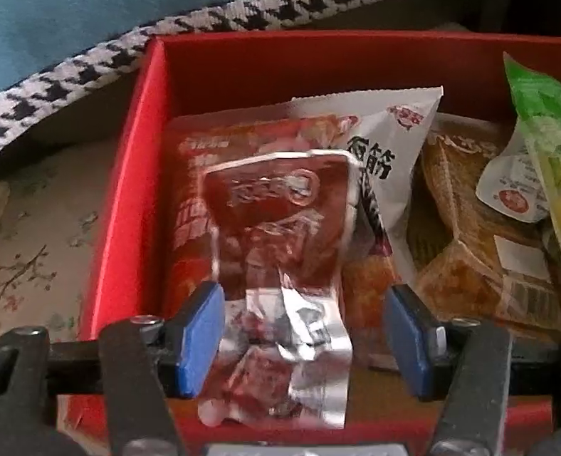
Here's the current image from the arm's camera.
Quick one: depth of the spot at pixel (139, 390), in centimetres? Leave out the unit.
7.9
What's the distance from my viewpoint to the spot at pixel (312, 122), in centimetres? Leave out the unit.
22.5
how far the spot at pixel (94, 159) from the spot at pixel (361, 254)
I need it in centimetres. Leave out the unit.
17.4
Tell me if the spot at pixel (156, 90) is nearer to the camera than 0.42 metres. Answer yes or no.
Yes
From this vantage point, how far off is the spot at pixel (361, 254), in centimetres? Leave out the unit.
20.7
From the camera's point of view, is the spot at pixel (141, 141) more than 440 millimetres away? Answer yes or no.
No
